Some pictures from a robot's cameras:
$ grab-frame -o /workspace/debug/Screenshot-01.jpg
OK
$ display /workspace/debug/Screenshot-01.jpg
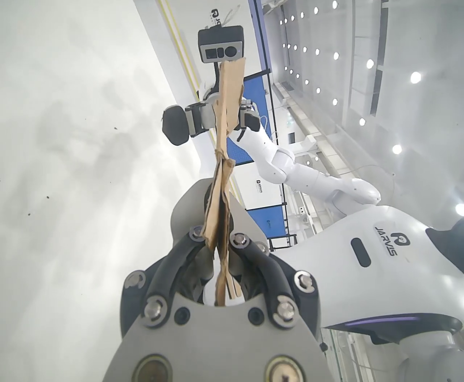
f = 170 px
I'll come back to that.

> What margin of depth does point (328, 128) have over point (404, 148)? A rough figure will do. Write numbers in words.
two hundred fourteen centimetres
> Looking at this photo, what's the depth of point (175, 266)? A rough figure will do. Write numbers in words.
seven centimetres
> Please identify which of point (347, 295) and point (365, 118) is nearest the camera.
point (347, 295)
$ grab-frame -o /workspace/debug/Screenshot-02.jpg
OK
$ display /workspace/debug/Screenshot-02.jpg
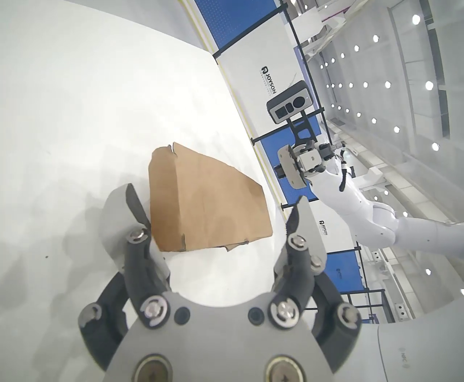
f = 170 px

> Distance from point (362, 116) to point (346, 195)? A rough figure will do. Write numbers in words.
six hundred eighty-two centimetres
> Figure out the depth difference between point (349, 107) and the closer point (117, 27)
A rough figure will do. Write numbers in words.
five hundred centimetres
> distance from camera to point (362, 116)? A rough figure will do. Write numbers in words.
five hundred nineteen centimetres
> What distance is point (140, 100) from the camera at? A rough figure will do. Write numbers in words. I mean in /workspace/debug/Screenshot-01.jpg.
forty-two centimetres
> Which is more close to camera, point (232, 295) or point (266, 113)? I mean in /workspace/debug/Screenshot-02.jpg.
point (232, 295)
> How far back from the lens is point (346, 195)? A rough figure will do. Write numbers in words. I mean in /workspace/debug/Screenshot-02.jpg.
thirty-seven centimetres
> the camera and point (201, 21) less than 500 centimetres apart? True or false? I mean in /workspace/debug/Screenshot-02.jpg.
true
